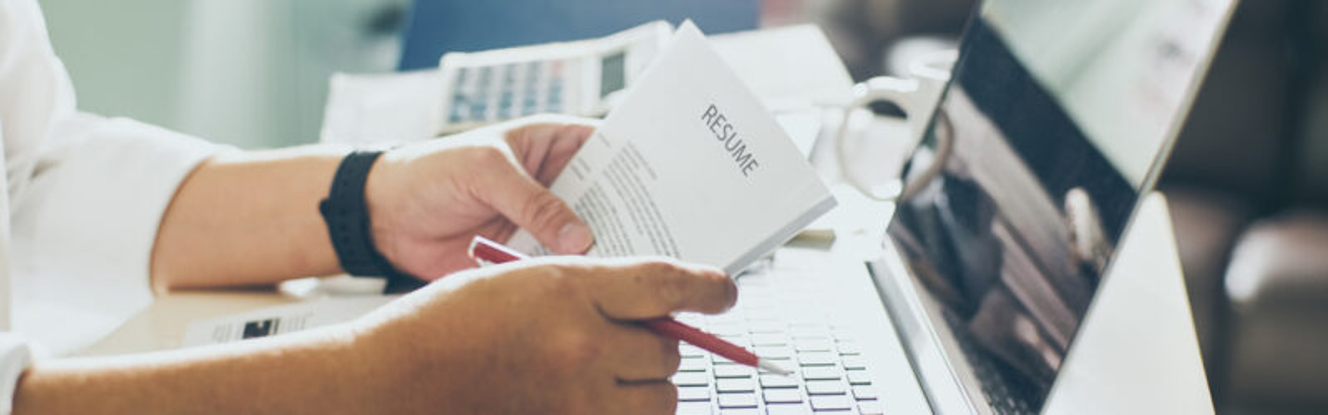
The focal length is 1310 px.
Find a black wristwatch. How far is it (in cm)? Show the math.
Location: (357, 224)
Edge pixels: (342, 160), (387, 291)
Size in the image = √((387 − 342)² + (291 − 160)²) = 139 px
Physical size ≈ 7.0 cm
Distance from the camera = focal length × physical size ÷ size in the image = 1310 × 7.0 ÷ 139 = 66.0 cm
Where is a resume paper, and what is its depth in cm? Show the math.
Location: (691, 168)
Edge pixels: (555, 181), (807, 165)
Size in the image = √((807 − 555)² + (181 − 165)²) = 253 px
Physical size ≈ 10.7 cm
Distance from the camera = focal length × physical size ÷ size in the image = 1310 × 10.7 ÷ 253 = 55.4 cm
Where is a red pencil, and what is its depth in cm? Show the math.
Location: (656, 326)
Edge pixels: (470, 243), (792, 372)
Size in the image = √((792 − 470)² + (372 − 243)²) = 347 px
Physical size ≈ 13.0 cm
Distance from the camera = focal length × physical size ÷ size in the image = 1310 × 13.0 ÷ 347 = 49.1 cm
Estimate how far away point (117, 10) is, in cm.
87.3
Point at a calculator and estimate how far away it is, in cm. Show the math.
Location: (543, 77)
Edge pixels: (444, 100), (666, 40)
Size in the image = √((666 − 444)² + (100 − 40)²) = 230 px
Physical size ≈ 14.8 cm
Distance from the camera = focal length × physical size ÷ size in the image = 1310 × 14.8 ÷ 230 = 84.3 cm
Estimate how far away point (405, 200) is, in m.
0.655
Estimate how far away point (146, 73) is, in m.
0.902
